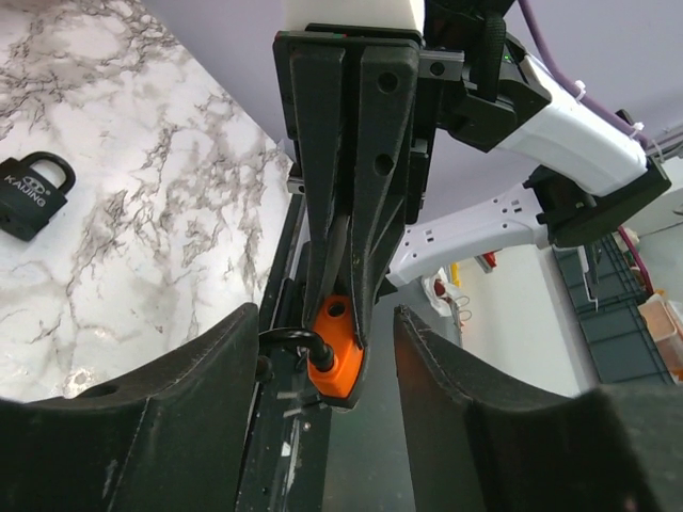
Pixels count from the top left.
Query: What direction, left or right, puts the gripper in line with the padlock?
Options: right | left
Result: left
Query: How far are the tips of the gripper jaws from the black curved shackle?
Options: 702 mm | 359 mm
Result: 359 mm
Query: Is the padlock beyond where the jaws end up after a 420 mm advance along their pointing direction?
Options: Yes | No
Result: No
